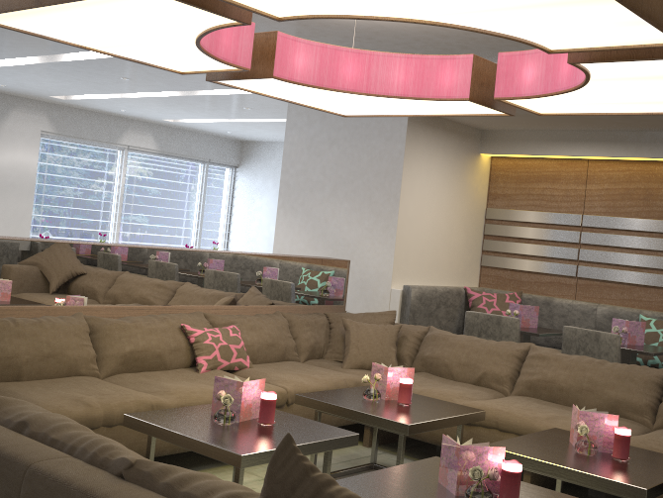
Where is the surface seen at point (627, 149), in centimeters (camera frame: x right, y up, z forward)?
(224, 75, 661)

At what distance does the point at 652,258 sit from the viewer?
21.8 ft

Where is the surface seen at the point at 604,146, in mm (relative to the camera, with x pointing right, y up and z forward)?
(2098, 793, 6734)

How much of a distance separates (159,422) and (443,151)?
13.8ft

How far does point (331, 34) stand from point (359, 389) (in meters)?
2.48

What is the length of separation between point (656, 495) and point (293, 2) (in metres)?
2.16

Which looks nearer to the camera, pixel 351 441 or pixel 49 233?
pixel 351 441

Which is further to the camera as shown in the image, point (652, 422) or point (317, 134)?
point (317, 134)

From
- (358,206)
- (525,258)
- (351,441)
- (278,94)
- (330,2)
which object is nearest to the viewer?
(330,2)

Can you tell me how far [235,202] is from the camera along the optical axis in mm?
14213

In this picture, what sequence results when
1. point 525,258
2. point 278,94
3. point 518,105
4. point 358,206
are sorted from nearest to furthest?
point 518,105 → point 278,94 → point 358,206 → point 525,258

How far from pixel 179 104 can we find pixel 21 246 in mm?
6270

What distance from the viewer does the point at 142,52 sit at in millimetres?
3856

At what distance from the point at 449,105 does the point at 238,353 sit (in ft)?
5.74

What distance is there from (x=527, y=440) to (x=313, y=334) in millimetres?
1980

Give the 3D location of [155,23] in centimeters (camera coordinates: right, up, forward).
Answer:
(-66, 84, 322)

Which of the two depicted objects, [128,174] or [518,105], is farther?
[128,174]

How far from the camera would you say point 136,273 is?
4.76 m

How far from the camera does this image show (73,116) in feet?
38.5

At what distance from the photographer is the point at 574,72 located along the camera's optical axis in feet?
12.0

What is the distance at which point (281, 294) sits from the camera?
223 inches

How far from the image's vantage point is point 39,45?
23.7 ft

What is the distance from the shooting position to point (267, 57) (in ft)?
13.6
